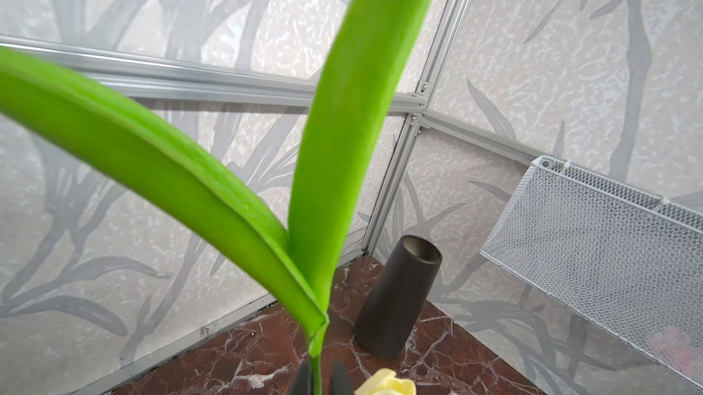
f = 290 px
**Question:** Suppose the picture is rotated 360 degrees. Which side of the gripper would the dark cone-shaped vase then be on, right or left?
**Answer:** Right.

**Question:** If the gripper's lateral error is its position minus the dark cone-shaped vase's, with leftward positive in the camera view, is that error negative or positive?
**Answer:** Positive.

